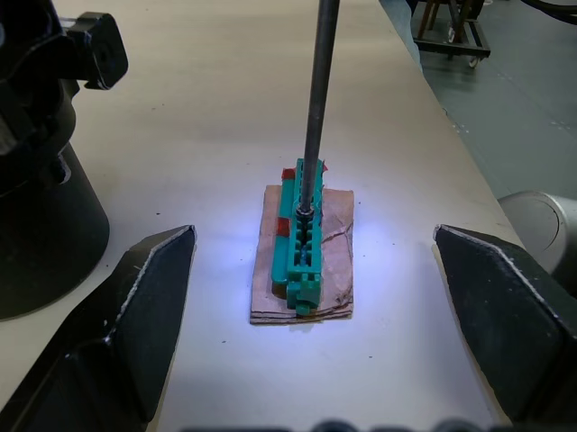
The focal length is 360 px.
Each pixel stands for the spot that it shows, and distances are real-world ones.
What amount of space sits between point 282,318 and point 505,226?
0.08m

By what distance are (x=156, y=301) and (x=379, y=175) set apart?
0.295ft

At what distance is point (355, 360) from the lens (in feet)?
0.29

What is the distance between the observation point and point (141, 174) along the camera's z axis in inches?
5.09

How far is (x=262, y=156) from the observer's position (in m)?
0.14

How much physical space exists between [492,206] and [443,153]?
31 millimetres

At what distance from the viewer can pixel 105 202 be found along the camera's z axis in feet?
0.39

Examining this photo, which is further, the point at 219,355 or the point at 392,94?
the point at 392,94

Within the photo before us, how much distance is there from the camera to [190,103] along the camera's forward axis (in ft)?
0.54

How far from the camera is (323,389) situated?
8.3 centimetres

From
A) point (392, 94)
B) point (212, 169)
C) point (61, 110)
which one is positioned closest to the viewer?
point (61, 110)

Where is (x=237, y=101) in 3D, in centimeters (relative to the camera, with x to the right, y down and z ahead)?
(-2.3, -5.2, 16.5)

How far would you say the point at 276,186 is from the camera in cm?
12.2

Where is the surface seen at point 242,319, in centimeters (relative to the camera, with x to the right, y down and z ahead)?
(-1.2, 2.8, 9.4)

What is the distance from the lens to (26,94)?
0.07m

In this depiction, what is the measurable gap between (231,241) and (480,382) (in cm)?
7.6

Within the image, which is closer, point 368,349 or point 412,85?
point 368,349

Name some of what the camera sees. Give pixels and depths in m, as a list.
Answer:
- small green-topped brown block [303,252]: 0.094 m
